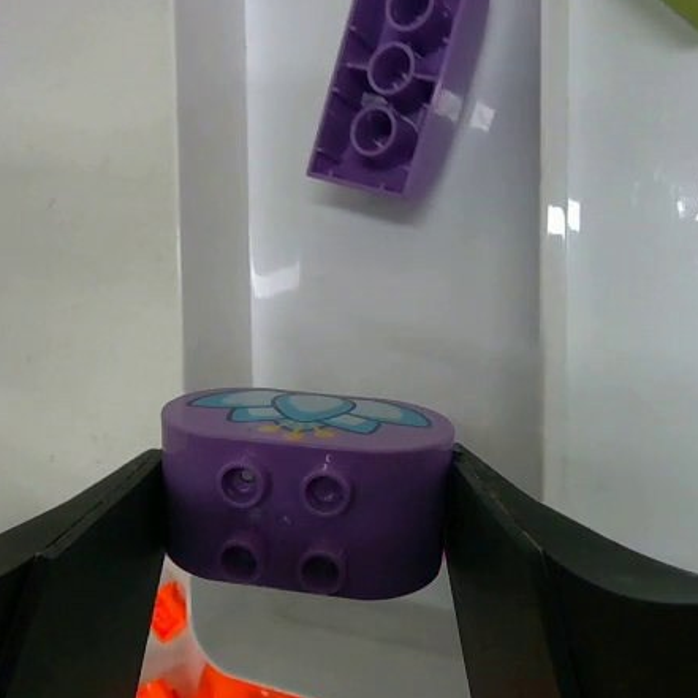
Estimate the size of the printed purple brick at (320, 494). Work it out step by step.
Real size ~ 5.5 cm
Opposite edges: (164, 479), (442, 506)
Size in the image = sqrt((442 - 164)**2 + (506 - 479)**2) = 279 px
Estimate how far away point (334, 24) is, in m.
0.19
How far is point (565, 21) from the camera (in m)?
0.16
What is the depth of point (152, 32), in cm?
23.1
